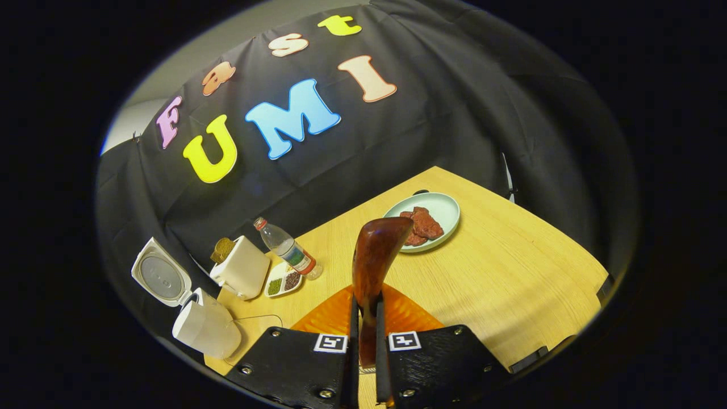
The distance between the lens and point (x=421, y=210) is 43 centimetres.
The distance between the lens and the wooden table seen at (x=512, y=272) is 20 centimetres.
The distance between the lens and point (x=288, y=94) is 59 centimetres.
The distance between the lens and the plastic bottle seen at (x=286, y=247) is 40 centimetres.
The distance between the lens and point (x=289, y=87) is 58 centimetres.
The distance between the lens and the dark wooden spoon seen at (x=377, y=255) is 9 centimetres.
